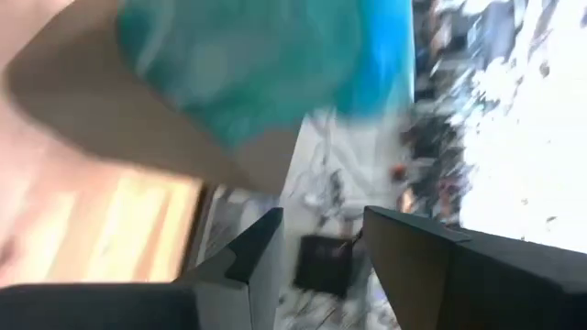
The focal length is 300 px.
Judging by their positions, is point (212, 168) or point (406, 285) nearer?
point (406, 285)

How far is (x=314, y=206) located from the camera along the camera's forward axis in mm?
2770

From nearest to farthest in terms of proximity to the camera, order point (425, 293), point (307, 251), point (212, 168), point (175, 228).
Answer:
1. point (425, 293)
2. point (212, 168)
3. point (175, 228)
4. point (307, 251)

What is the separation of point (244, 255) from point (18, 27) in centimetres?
37.6

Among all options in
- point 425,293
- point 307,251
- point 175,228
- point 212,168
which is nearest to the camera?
point 425,293

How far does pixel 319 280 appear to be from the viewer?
231.6 cm

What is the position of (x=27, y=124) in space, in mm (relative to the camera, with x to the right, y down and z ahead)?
(-270, -43, 296)

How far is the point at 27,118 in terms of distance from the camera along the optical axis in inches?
11.70

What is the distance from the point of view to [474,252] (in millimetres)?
55

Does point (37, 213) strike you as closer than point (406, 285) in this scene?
No

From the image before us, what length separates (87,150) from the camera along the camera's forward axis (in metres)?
0.329

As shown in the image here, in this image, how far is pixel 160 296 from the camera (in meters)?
0.036

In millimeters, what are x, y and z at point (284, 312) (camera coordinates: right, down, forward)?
(-77, 1135, 2309)

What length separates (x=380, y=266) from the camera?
0.088m

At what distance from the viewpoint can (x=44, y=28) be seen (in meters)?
0.308

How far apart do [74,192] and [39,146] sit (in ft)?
0.197

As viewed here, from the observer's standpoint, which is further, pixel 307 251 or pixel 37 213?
pixel 307 251

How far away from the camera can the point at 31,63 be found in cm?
29.5

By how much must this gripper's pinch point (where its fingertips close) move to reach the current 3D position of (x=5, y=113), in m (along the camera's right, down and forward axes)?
(-0.288, -0.070, 0.173)

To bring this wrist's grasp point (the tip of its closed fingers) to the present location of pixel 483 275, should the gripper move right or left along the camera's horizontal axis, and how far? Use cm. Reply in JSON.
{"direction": "right", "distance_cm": 2.3}

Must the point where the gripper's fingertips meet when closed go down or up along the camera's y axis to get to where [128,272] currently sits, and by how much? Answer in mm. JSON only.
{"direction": "down", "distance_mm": 123}

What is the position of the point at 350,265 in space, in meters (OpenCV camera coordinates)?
(0.429, 0.752, 2.262)

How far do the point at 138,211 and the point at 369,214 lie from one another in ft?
1.285

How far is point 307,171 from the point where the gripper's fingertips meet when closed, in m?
2.561

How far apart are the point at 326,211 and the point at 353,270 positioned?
0.794 metres

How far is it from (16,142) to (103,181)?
0.093m

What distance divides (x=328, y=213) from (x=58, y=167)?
2.803m
